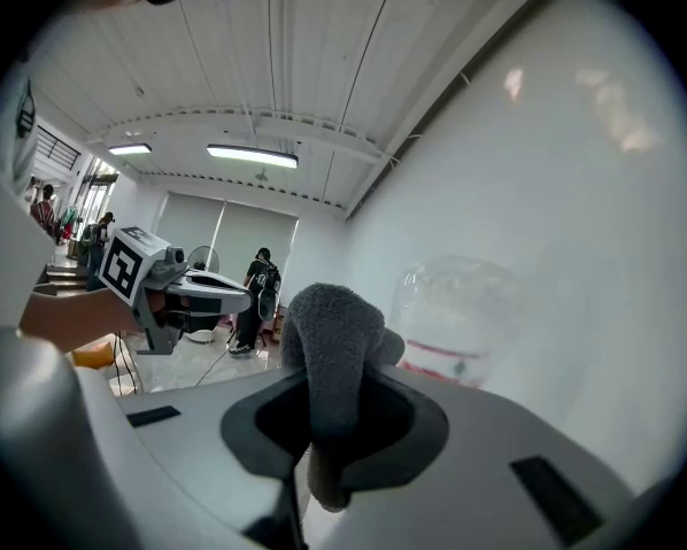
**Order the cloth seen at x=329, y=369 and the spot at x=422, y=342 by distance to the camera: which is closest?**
The cloth seen at x=329, y=369, by the look of it.

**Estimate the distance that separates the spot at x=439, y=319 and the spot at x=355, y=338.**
I get 0.295 m.

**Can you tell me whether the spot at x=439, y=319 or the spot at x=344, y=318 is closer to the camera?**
The spot at x=344, y=318 sits closer.

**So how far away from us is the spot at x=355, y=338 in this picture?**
Depth: 0.062 m.

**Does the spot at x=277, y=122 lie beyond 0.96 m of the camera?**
Yes

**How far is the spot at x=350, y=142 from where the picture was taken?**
Around 1.549 m.

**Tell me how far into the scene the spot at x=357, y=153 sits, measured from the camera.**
Close to 1.598 m.

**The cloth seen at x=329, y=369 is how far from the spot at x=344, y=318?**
Straight line: 0.019 m.

